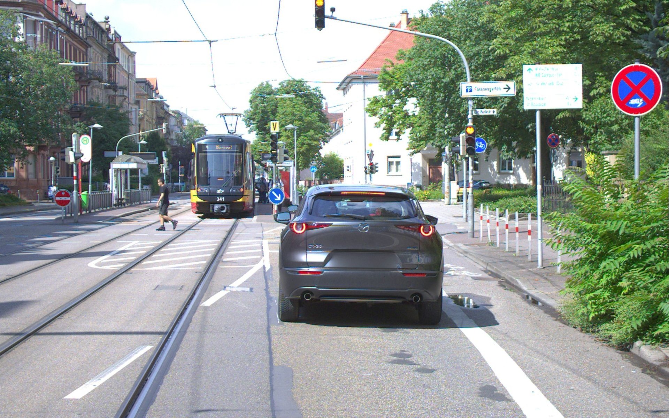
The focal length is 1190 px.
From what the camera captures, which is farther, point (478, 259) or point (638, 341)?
point (478, 259)

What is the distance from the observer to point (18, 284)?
1778cm

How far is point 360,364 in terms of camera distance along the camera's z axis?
10.2 m

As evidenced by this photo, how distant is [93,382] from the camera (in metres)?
9.04

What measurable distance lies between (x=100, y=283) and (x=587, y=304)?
7509mm

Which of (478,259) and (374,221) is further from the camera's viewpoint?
(478,259)

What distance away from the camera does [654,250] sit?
38.1ft

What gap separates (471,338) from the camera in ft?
40.0

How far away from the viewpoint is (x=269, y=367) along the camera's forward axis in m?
9.91

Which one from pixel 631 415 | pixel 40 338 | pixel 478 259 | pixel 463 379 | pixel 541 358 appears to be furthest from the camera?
pixel 478 259

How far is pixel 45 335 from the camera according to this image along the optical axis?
1186 cm

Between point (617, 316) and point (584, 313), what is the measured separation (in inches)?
47.1

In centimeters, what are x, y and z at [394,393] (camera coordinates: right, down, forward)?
(46, 138, 878)

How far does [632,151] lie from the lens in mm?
27155

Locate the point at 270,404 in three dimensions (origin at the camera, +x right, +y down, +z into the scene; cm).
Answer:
(-42, 137, 825)

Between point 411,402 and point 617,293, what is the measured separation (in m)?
4.63

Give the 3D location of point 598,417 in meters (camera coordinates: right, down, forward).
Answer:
(1.81, 1.44, 8.14)

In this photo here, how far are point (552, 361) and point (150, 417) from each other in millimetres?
4356

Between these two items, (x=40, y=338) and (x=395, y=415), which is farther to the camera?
(x=40, y=338)

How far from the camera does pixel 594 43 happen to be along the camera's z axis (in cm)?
3998

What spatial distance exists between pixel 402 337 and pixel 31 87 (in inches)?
2647

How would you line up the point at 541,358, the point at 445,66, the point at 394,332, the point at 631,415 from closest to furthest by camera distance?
the point at 631,415 < the point at 541,358 < the point at 394,332 < the point at 445,66

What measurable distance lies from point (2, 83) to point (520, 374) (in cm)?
6416
